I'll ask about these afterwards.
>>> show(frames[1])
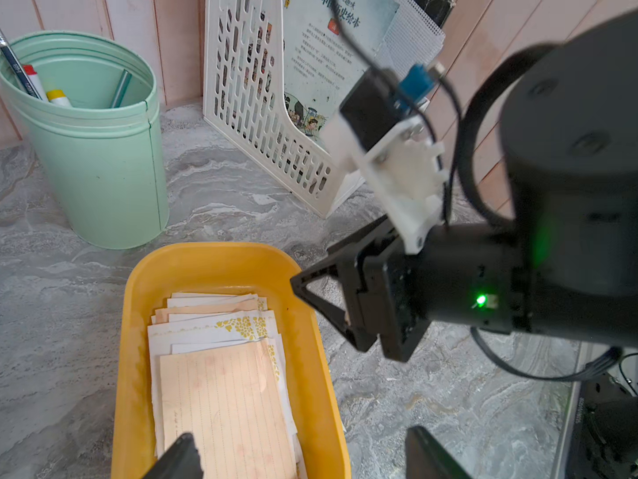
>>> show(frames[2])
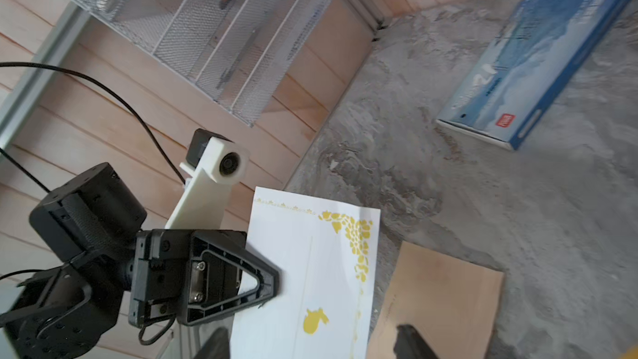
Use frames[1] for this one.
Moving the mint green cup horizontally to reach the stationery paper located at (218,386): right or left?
right

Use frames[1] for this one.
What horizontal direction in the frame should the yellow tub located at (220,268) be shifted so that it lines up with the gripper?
right

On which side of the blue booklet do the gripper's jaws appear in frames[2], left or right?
left

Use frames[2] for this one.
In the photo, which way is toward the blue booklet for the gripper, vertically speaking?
up

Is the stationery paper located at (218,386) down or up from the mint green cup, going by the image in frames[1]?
down

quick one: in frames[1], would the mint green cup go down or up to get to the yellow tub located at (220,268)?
down

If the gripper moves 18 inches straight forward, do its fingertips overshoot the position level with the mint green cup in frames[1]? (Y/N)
Y

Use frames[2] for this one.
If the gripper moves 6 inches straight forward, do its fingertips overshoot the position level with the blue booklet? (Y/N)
N

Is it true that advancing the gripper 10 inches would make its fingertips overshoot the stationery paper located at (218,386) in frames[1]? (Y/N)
Y

